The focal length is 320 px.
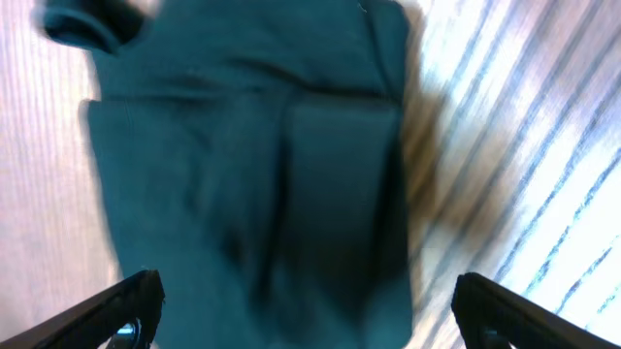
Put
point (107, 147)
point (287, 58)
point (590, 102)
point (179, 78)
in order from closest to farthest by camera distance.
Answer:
1. point (590, 102)
2. point (287, 58)
3. point (179, 78)
4. point (107, 147)

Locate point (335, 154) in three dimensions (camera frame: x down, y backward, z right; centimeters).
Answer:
(-0.7, -12.5, 1.1)

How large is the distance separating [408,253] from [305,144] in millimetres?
61

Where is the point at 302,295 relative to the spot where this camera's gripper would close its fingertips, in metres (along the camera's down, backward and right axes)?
(0.023, -0.054, -0.002)

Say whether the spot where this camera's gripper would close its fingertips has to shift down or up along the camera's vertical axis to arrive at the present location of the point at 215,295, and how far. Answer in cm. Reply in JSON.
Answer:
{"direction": "down", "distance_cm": 3.3}

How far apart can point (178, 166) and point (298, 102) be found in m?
0.078

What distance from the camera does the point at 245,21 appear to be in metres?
0.129

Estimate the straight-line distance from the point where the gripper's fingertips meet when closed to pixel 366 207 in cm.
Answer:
4.4

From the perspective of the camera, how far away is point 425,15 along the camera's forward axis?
103 mm

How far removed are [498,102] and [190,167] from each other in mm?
136

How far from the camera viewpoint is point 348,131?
0.394 feet

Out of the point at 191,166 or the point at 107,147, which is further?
the point at 107,147

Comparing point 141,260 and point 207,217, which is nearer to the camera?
point 207,217

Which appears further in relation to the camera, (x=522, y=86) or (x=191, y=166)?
(x=191, y=166)

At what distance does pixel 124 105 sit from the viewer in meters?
0.171

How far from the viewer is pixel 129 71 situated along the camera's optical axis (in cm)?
16.4

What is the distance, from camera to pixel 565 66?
0.091 meters

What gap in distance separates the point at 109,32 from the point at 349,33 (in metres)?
0.126

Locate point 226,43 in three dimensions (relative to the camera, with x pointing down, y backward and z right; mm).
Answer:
(-56, -135, -35)

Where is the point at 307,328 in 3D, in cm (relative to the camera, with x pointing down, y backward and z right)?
(7.5, -15.1, 0.0)

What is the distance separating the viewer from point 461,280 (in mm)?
92

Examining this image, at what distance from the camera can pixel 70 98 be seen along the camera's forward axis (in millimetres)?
199

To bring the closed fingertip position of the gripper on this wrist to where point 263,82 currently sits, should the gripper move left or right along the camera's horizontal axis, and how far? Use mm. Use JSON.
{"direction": "left", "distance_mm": 18}

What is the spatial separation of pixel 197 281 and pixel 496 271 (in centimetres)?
14.9

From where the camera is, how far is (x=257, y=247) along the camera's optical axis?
15.4 centimetres

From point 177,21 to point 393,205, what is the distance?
126 mm

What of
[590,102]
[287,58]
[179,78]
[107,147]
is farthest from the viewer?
[107,147]
